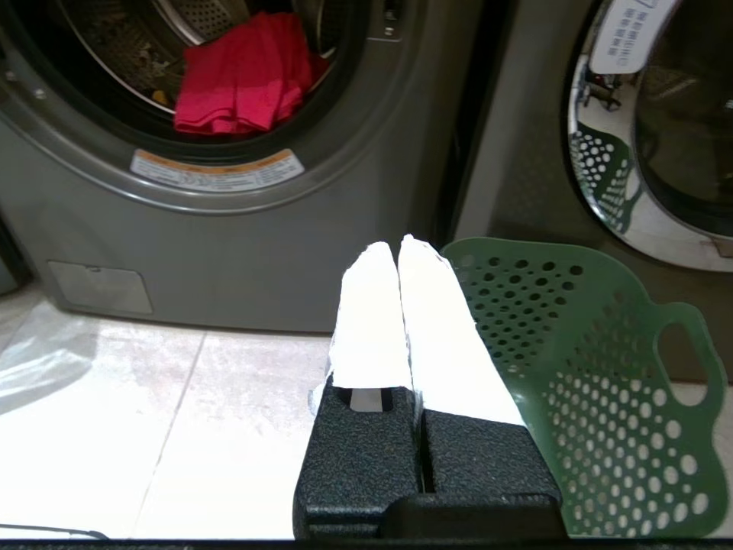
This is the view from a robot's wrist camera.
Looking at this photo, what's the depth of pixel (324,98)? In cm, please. roughly 63.3 cm
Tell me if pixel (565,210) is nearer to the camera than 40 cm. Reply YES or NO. NO
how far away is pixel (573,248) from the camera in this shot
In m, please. roughly 0.696 m
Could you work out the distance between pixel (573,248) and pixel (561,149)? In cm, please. roughly 15.3 cm
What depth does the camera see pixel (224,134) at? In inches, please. roughly 28.2 in
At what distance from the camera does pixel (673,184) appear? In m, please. roughly 0.626 m
